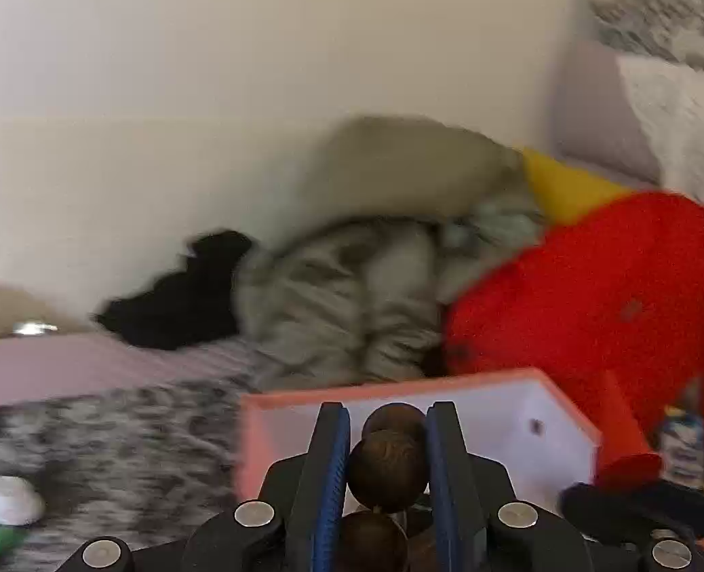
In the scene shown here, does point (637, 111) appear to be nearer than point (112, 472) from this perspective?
No

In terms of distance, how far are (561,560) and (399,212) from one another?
1.741ft

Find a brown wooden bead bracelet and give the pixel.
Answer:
(386, 475)

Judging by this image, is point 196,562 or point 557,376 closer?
point 196,562

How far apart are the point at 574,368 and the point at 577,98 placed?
60.5cm

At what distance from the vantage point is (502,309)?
603mm

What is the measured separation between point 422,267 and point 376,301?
78 millimetres

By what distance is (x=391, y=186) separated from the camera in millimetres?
576

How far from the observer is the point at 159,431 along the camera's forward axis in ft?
1.614

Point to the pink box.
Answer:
[563, 408]

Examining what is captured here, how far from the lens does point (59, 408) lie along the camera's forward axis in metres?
0.481

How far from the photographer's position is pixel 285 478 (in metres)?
0.091

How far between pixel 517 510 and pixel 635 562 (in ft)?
0.085

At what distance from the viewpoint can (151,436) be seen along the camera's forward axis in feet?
1.581

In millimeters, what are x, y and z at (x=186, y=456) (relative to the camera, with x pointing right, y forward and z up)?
(-190, 467, -193)

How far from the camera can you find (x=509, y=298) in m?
0.605

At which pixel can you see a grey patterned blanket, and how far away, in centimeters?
[88,455], 43.1 centimeters

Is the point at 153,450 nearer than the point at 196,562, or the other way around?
the point at 196,562

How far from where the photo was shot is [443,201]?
59.0cm

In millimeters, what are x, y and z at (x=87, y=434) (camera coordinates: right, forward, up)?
(-319, 457, -177)
